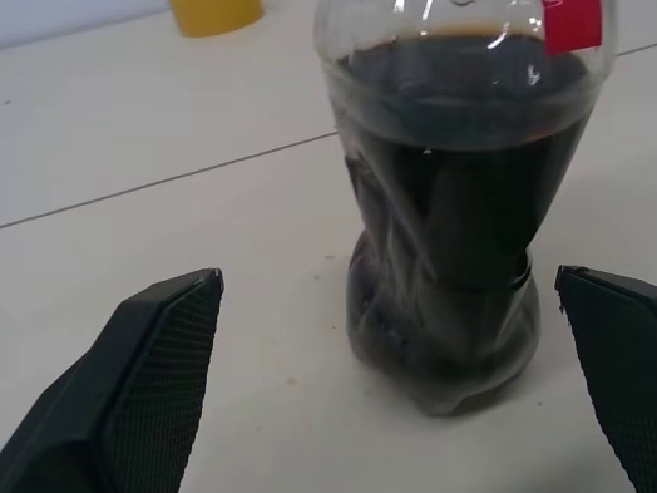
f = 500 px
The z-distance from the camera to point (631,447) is 3.0 inches.
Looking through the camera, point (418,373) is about 5.0 inches away.
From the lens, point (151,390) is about 2.7 inches away.
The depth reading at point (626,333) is 3.1 inches.
